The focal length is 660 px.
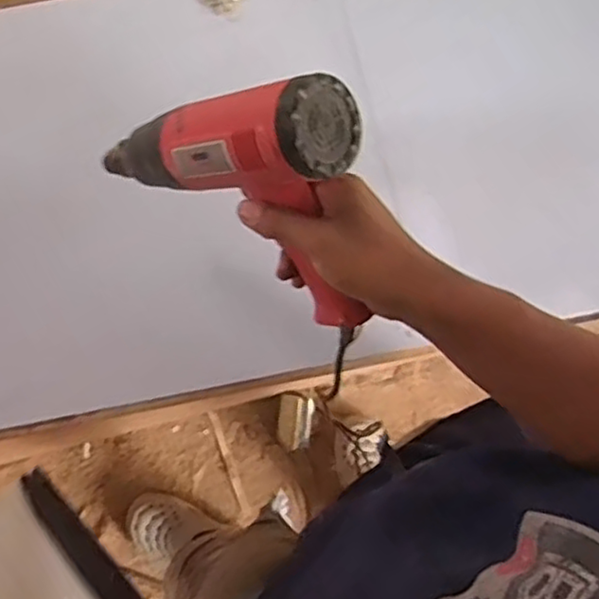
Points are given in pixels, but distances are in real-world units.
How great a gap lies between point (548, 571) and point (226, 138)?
0.302 m

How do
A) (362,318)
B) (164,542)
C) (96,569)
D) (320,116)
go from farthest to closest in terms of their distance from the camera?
(164,542), (96,569), (362,318), (320,116)

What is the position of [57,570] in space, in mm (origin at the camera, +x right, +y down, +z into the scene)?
(-206, 225, 595)

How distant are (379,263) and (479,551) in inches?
6.79

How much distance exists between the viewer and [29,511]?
0.602 metres

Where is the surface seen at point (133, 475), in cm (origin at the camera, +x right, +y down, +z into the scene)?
(-36.2, 37.4, 150.2)

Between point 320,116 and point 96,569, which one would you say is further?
point 96,569

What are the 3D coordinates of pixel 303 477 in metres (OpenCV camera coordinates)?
(0.005, 0.372, 1.495)

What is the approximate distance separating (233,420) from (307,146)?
1174 millimetres

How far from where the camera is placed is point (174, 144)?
1.557 ft

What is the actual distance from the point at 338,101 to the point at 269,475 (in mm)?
1199

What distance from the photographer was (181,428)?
1.514 metres

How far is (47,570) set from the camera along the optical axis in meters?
0.591

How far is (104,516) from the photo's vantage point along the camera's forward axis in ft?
4.848

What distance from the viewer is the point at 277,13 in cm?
72.5

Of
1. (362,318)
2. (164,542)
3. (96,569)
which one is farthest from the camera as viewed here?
(164,542)

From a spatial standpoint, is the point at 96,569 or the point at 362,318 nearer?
the point at 362,318

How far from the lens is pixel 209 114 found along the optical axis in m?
0.457

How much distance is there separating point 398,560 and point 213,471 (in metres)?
1.135

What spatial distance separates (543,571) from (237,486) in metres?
1.239

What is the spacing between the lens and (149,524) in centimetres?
141.5

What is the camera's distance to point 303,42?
72.5 centimetres

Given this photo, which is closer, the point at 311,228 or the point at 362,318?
the point at 311,228
